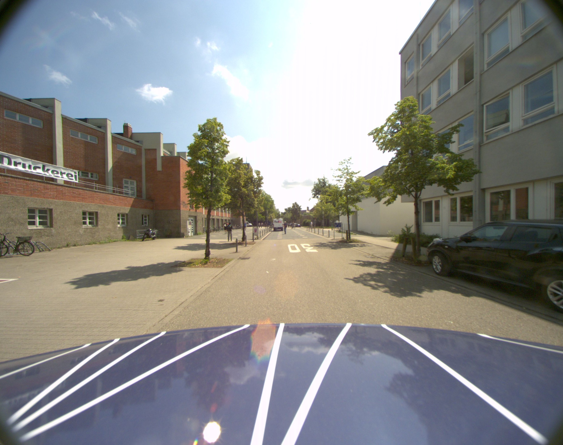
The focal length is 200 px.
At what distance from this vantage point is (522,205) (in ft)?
33.6

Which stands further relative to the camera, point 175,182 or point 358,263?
point 175,182

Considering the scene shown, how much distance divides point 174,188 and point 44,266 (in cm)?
1501

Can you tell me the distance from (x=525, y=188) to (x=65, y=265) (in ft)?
64.1

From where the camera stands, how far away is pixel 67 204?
42.3ft

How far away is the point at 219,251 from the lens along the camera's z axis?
12236mm

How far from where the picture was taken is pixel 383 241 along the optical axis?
1677 cm

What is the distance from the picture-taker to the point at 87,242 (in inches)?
560

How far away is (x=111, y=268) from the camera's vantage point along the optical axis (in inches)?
302

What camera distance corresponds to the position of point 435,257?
5.94 m

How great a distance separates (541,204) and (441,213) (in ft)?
16.3

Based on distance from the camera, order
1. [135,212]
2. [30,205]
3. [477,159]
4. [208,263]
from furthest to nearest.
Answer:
[135,212] > [30,205] > [477,159] > [208,263]

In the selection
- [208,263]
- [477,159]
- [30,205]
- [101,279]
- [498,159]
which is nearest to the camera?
[101,279]

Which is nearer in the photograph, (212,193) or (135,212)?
(212,193)

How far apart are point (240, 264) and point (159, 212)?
17994 millimetres

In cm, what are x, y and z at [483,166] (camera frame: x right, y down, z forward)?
(1018, -292, 1004)

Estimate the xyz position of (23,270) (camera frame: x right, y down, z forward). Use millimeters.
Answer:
(-9506, 1677, 7256)

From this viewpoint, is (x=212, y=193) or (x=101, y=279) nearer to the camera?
(x=101, y=279)

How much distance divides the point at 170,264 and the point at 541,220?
15274mm

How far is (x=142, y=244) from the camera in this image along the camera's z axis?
1571cm

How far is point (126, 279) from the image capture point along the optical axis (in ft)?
20.4

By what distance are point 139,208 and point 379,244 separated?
867 inches

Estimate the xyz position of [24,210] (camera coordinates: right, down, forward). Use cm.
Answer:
(-1405, -80, 1075)
